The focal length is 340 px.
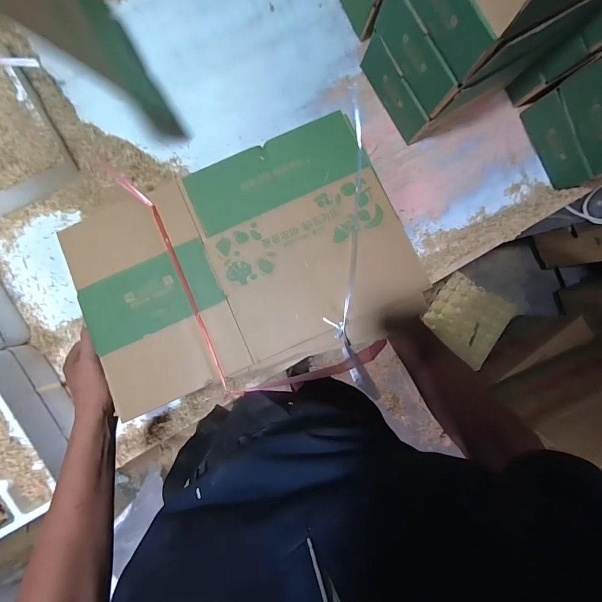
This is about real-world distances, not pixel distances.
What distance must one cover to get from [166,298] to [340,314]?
230 mm

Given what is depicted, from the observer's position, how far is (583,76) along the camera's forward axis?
60.3 centimetres

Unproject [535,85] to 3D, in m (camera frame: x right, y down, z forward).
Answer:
(0.462, -0.425, 0.676)

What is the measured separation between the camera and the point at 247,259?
455mm

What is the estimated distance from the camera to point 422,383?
0.48 metres

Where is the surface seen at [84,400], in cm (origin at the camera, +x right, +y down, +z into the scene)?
(-27.6, 12.7, 43.7)

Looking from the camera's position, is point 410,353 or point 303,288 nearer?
point 303,288

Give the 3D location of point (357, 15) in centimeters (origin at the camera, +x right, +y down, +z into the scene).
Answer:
(10.9, -55.0, 66.4)

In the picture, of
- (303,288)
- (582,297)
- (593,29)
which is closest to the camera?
(303,288)

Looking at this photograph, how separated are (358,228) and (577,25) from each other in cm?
53.0

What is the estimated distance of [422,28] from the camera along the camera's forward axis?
1.717ft

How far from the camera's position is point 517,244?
1551 mm

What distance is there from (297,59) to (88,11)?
0.36 m

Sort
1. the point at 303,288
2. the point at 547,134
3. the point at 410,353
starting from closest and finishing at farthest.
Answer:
1. the point at 303,288
2. the point at 410,353
3. the point at 547,134

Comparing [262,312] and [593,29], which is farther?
[593,29]

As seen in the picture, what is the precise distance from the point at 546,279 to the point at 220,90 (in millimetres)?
1571

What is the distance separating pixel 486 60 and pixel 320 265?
36.3cm

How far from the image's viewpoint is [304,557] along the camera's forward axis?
20.5cm

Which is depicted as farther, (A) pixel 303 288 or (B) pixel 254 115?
(B) pixel 254 115

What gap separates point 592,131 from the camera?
0.64 m

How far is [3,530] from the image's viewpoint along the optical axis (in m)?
0.48

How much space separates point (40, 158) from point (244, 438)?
541 mm

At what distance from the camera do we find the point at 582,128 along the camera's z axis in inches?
25.38
